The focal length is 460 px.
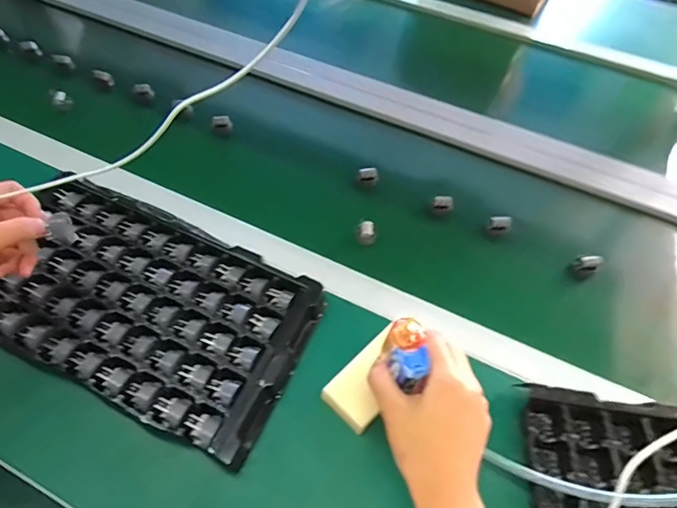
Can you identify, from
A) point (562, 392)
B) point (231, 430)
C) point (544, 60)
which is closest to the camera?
point (231, 430)

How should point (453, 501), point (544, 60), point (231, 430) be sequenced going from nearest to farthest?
1. point (453, 501)
2. point (231, 430)
3. point (544, 60)

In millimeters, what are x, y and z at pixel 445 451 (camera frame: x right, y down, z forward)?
(80, 150, 354)

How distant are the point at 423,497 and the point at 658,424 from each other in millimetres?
264

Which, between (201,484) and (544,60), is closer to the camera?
(201,484)

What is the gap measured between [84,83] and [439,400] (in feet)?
2.343

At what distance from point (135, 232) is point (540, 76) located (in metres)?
1.006

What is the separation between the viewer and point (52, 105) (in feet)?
2.183

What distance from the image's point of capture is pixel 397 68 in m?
1.211

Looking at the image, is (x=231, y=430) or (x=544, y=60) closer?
(x=231, y=430)

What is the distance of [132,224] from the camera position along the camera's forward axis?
526 mm

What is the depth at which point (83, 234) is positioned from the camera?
504mm

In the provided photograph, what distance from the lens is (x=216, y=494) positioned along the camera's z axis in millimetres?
398

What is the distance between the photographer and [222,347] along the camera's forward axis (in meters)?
0.452

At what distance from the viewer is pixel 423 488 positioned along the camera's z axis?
348 millimetres

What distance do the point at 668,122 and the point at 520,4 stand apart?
1.287 feet

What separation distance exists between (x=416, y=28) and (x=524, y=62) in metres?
0.264

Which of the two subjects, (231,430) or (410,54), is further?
(410,54)

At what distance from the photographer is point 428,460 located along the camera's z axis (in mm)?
354

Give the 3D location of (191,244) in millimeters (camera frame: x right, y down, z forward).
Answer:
(-168, -10, 513)

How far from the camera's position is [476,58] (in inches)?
44.25

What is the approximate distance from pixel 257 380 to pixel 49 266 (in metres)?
0.265

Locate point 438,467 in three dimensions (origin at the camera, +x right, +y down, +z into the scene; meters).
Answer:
(0.075, 0.161, 0.352)
